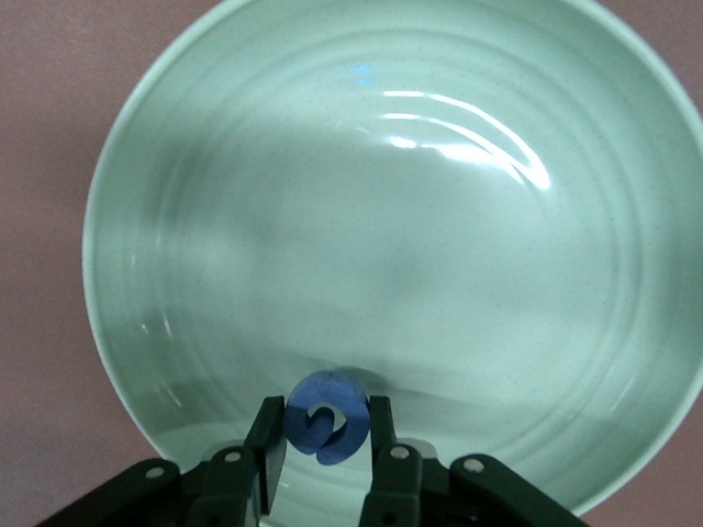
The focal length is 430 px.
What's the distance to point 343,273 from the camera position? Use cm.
15.3 cm.
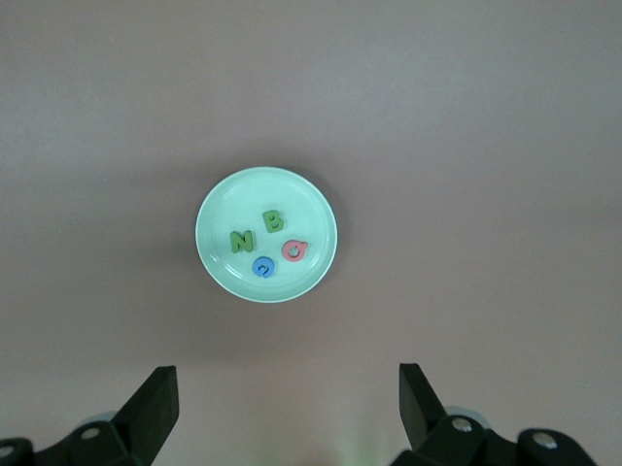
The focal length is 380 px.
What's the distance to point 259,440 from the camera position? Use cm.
65.4 cm.
